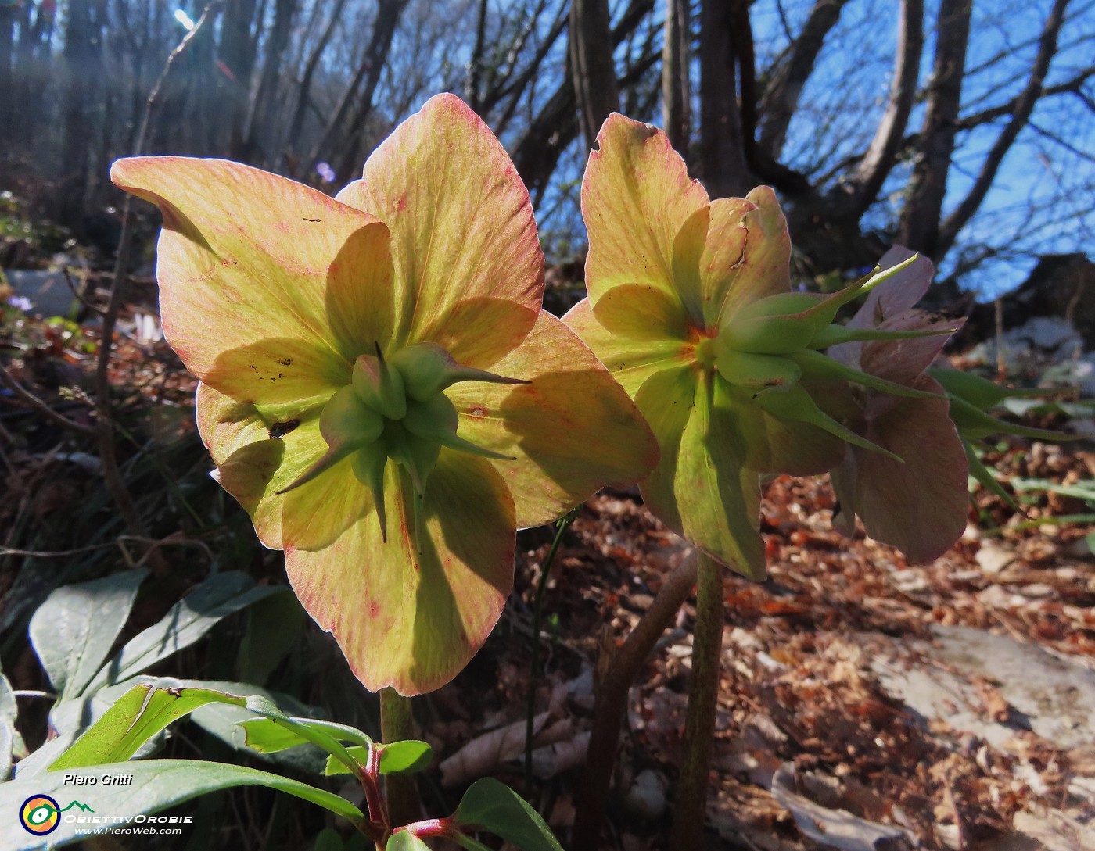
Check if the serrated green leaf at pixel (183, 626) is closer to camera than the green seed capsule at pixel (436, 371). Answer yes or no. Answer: no
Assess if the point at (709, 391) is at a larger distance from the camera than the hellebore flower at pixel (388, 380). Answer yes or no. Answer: yes
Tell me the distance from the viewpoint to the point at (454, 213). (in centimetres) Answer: 10.9
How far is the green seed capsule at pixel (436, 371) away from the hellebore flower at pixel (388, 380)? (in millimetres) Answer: 7
